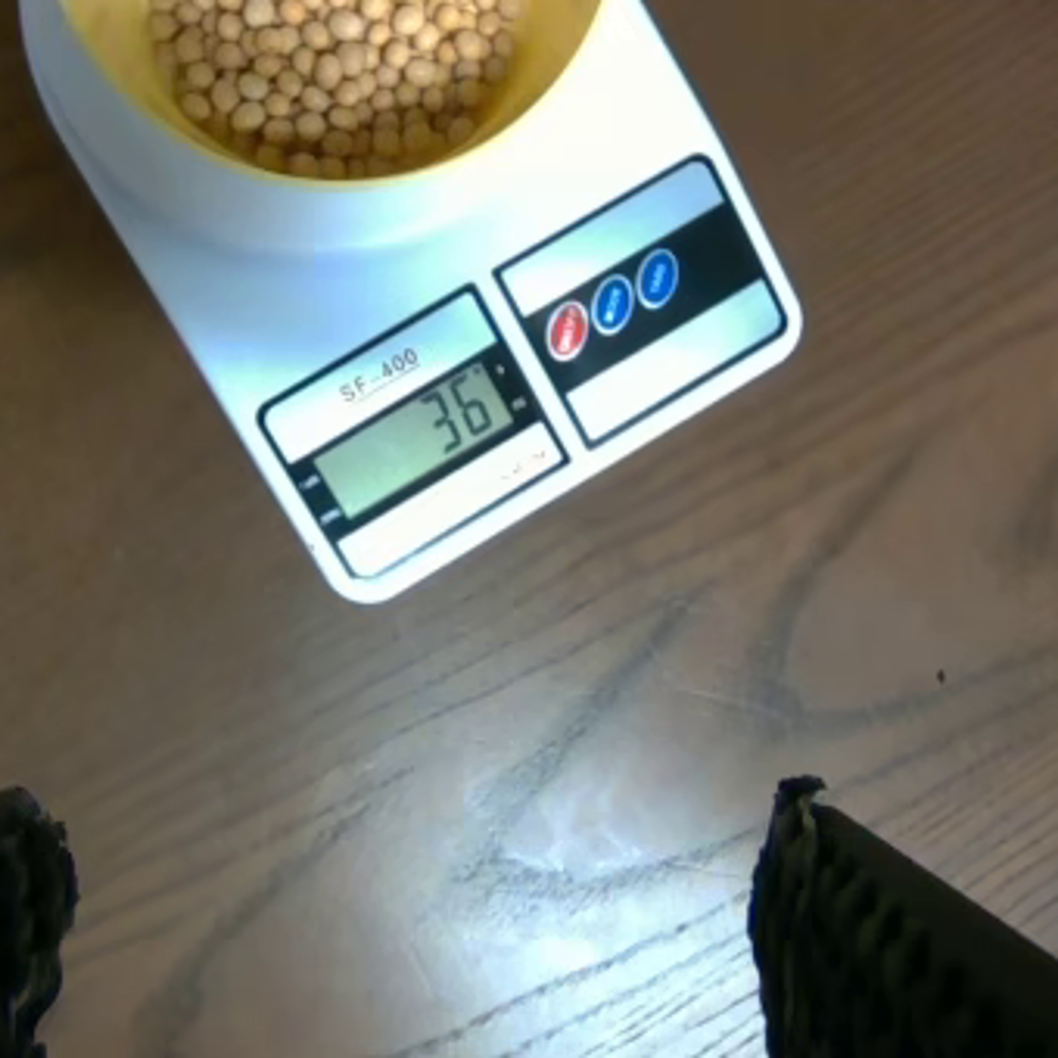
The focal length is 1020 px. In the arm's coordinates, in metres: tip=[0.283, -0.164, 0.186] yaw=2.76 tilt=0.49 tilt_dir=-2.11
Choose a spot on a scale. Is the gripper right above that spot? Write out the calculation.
Scale: at (452, 353)
Spot straight below the gripper: (358, 640)
Gap right in the image ≈ 0.023 m
Gap up in the image ≈ 0.078 m
Image right, in the arm's axes = (cos(yaw), sin(yaw)) = (cos(2.76), sin(2.76)) = (-0.928, 0.372)
Image up, in the arm's axes = (-sin(yaw), cos(yaw)) = (-0.372, -0.928)
Move = gap right * image right + gap up * image up = 0.023 * (-0.928, 0.372) + 0.078 * (-0.372, -0.928) = (-0.050, -0.064) m
New position = tip + move = (0.283, -0.164) + (-0.050, -0.064) = (0.233, -0.228) m
Distance to move = sqrt((-0.050)^2 + (-0.064)^2) = 0.081 m
Lined up (within 0.02 m)? 0.081 >= 0.02, so no
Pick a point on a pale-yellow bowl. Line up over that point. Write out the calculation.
Pale-yellow bowl: at (98, 1)
Spot straight below the gripper: (358, 640)
Gap right in the image ≈ -0.058 m
Gap up in the image ≈ 0.142 m
Image right, in the arm's axes = (cos(yaw), sin(yaw)) = (cos(2.76), sin(2.76)) = (-0.928, 0.372)
Image up, in the arm's axes = (-sin(yaw), cos(yaw)) = (-0.372, -0.928)
Move = gap right * image right + gap up * image up = -0.058 * (-0.928, 0.372) + 0.142 * (-0.372, -0.928) = (0.001, -0.153) m
New position = tip + move = (0.283, -0.164) + (0.001, -0.153) = (0.284, -0.317) m
Distance to move = sqrt(0.001^2 + (-0.153)^2) = 0.153 m
Lined up to begin with (within 0.02 m)? 0.153 >= 0.02, so no
